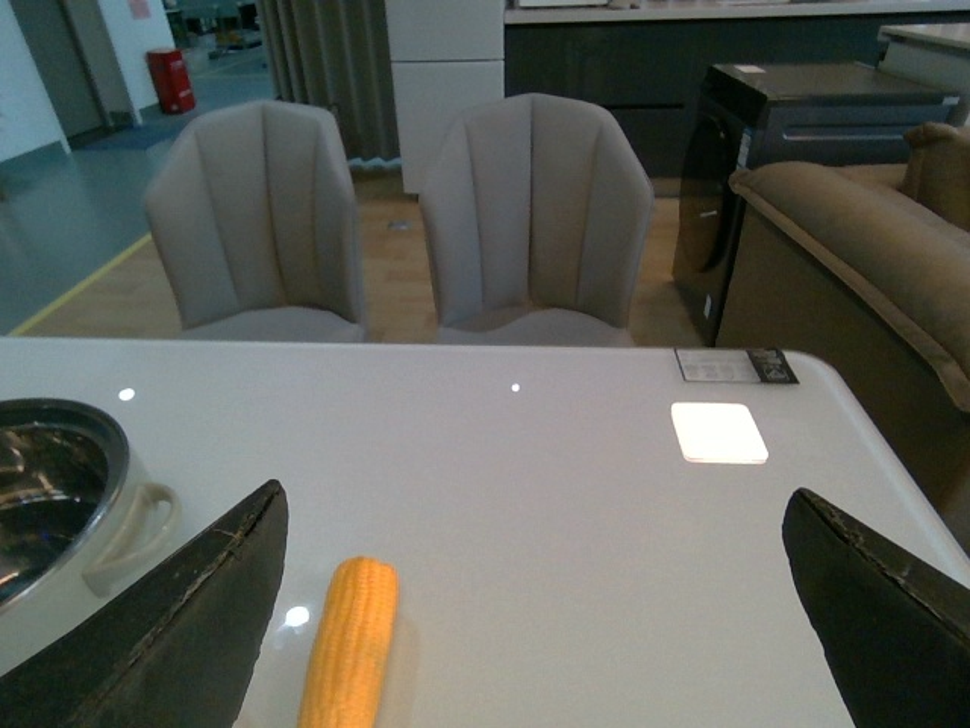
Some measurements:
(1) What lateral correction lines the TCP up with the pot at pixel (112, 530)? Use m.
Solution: 0.241 m to the left, more or less.
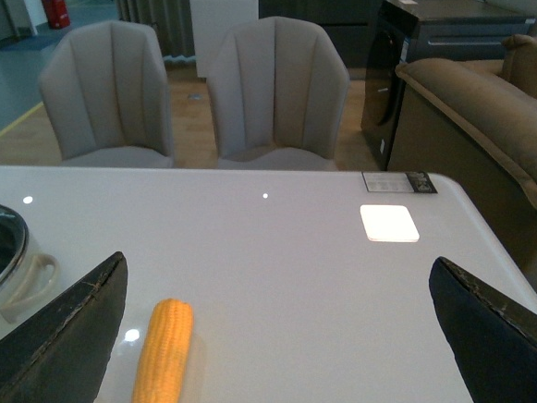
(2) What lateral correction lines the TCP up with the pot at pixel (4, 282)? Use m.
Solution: 0.249 m to the left, more or less.
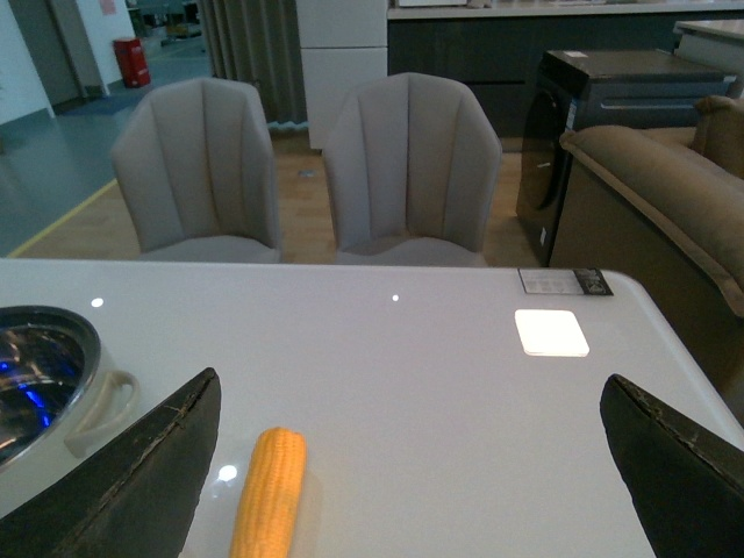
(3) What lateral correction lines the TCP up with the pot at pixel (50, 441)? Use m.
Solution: 0.249 m to the left, more or less.
